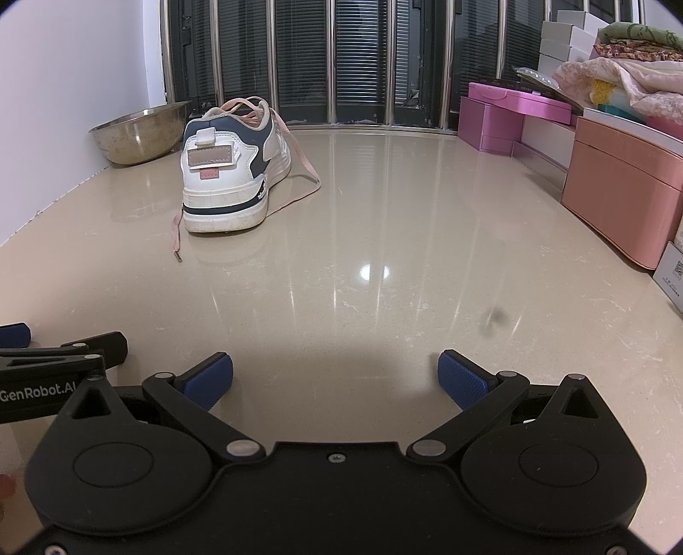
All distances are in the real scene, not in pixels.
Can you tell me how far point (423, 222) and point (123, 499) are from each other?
0.923 ft

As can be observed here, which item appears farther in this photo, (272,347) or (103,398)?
(272,347)

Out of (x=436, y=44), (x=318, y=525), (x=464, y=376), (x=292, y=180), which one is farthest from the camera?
(x=436, y=44)

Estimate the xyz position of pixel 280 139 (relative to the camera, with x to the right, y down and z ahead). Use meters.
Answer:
(-0.057, -0.140, 0.296)

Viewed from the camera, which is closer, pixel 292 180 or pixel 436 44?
pixel 292 180

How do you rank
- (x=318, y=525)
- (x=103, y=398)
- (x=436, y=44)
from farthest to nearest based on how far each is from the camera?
1. (x=436, y=44)
2. (x=103, y=398)
3. (x=318, y=525)

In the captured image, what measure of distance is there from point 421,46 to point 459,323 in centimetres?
71.9

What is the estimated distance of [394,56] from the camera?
0.553 m

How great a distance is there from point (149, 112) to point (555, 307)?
808 millimetres

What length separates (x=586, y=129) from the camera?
0.864ft

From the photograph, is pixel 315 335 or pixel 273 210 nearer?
pixel 315 335

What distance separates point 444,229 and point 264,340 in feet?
0.604

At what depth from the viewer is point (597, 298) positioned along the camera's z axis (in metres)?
0.184

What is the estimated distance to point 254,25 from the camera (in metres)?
0.533

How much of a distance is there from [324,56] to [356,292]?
644 millimetres

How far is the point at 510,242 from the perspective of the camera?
0.813 ft

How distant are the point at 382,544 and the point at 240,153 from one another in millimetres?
249

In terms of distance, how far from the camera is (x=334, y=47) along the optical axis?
1.773ft

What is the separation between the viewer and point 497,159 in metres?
0.487

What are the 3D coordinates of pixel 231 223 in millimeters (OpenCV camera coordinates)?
(-86, -44, 244)

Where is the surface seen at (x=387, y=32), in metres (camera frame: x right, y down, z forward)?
(0.109, -0.523, 0.518)

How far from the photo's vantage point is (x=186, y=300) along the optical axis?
18.8 cm

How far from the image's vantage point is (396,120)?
2.165ft
